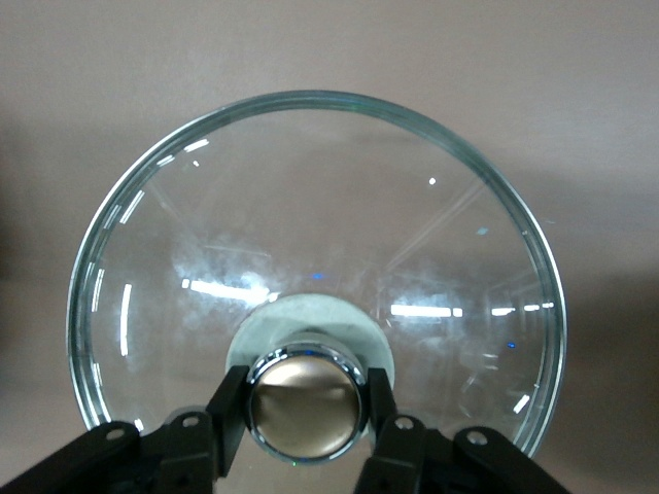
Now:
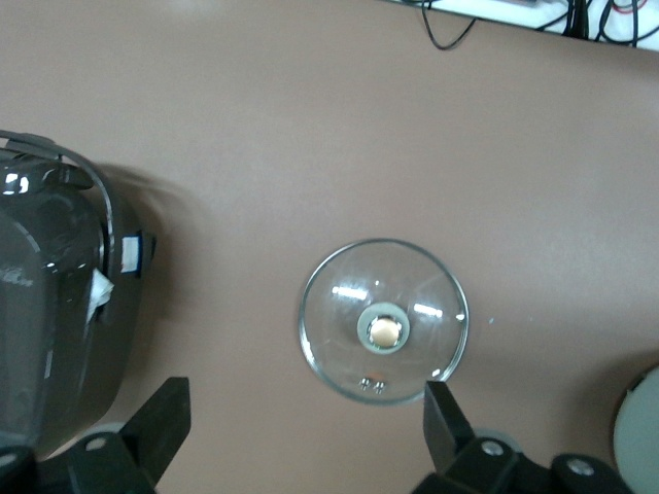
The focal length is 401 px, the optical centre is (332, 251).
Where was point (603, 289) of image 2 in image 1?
out of view
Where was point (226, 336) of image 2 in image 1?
hidden
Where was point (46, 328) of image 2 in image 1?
out of view
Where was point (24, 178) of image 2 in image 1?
out of view
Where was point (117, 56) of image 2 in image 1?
out of view
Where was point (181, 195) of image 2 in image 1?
out of view
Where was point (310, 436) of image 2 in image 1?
hidden
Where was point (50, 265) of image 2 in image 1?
out of view
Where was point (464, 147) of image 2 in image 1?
out of view
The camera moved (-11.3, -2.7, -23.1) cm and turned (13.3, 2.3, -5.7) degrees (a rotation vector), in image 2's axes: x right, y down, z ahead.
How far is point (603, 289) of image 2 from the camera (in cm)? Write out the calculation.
Same point in image 1: out of view, so can't triangulate
Depth by eye: about 55.6 cm
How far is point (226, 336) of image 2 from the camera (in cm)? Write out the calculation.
Same point in image 1: hidden, so can't triangulate
Depth by eye: about 59.2 cm
